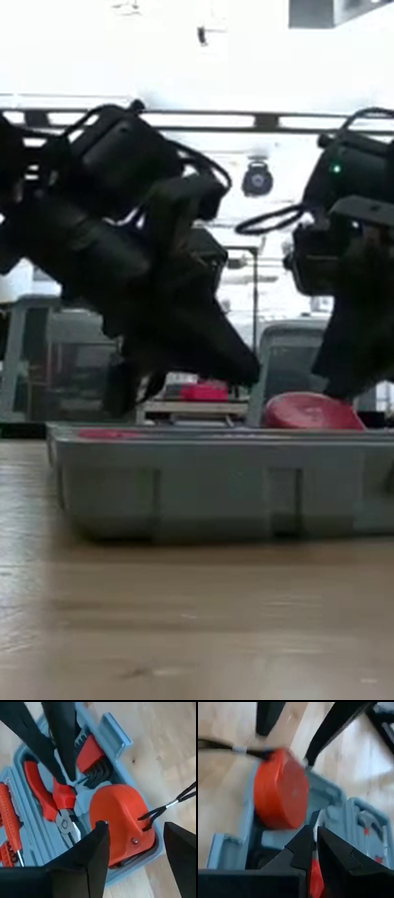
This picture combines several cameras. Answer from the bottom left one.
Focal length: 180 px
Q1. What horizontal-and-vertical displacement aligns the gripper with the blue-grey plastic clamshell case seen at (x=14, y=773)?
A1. 15.0 cm left, 0.9 cm up.

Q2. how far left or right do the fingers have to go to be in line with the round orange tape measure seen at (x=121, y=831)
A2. 1.2 cm left.

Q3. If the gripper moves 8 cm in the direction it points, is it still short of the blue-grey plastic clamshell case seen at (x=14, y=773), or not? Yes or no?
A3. Yes.

